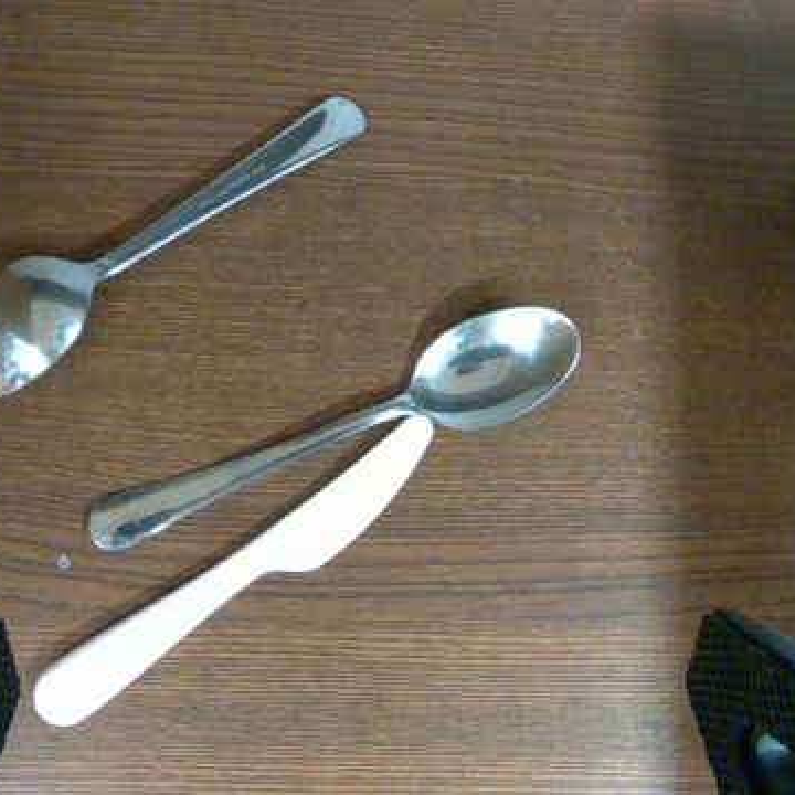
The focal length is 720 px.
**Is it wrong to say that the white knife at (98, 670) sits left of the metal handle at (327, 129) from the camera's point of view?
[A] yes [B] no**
B

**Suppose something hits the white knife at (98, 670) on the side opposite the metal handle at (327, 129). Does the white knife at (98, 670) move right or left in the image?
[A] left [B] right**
B

